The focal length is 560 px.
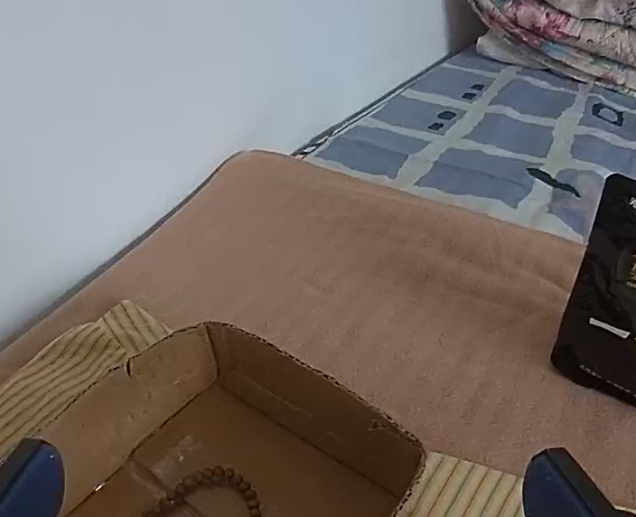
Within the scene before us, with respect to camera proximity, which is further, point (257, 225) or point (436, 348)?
point (257, 225)

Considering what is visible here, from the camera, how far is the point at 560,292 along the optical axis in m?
0.45

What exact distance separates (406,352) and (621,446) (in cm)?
17.3

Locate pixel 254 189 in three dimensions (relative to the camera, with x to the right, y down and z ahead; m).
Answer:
(-0.066, -0.072, 0.572)

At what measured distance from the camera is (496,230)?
516 mm

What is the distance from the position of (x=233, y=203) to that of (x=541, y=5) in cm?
74.8

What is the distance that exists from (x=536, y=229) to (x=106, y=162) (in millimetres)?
413

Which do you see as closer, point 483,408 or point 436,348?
point 483,408

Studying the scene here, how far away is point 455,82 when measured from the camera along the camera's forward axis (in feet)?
3.02

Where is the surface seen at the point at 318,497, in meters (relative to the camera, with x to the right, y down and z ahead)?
(0.001, 0.137, 0.300)

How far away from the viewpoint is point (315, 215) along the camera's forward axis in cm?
54.2

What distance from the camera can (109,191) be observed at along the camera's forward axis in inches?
19.11

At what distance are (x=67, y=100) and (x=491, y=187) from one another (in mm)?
452

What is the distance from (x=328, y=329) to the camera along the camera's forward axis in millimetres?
423

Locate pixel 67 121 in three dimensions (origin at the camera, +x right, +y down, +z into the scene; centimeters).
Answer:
(-20.7, -11.6, 42.0)

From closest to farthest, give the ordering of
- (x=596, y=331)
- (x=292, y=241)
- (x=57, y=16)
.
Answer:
(x=596, y=331) < (x=57, y=16) < (x=292, y=241)

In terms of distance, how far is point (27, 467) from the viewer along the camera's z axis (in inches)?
3.48

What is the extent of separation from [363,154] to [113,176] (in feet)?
1.08

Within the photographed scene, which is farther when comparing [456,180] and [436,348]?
[456,180]

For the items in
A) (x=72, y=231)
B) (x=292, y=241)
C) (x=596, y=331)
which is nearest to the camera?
(x=596, y=331)

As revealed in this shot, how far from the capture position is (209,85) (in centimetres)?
55.2

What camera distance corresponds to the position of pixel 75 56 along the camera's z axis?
404mm

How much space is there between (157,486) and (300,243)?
0.882 feet
